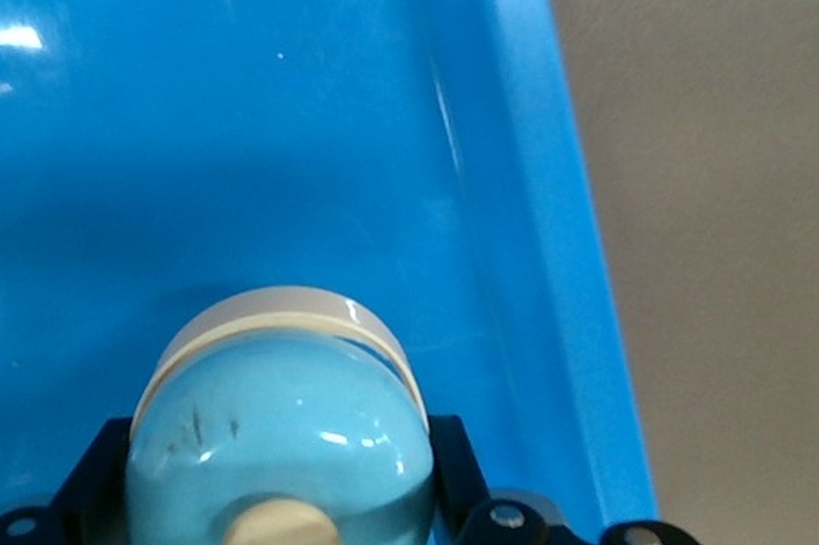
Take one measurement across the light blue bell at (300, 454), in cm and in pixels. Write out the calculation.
Real span ~ 5.4 cm
Edges: (128, 454), (433, 454)
Span in pixels = 433 - 128 = 305 px
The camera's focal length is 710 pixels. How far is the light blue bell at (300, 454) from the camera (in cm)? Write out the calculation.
Depth = focal length * real span / span in pixels = 710 * 5.4 / 305 = 12.6 cm
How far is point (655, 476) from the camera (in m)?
0.206
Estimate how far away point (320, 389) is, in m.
0.121
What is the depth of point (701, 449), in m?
0.204
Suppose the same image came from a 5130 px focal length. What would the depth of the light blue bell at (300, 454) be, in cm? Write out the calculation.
Depth = focal length * real span / span in pixels = 5130 * 5.4 / 305 = 90.8 cm
